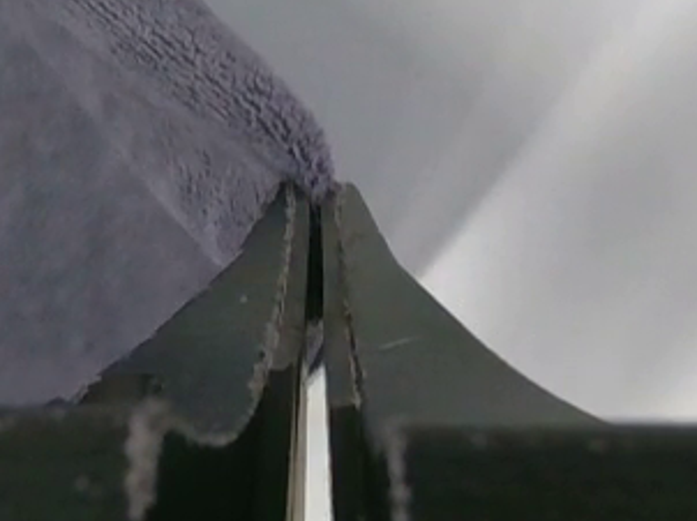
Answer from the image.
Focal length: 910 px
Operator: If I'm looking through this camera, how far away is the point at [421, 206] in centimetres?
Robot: 26.5 cm.
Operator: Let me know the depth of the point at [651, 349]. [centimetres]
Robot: 25.4 cm.
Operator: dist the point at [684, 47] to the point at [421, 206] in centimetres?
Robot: 8.9 cm.
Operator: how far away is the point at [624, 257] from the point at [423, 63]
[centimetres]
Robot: 8.2 cm.
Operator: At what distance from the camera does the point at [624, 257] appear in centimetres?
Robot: 25.7 cm.
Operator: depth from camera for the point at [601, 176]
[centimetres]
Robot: 25.9 cm.
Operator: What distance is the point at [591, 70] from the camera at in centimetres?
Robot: 26.2 cm.
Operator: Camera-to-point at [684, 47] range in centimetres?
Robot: 25.8 cm.
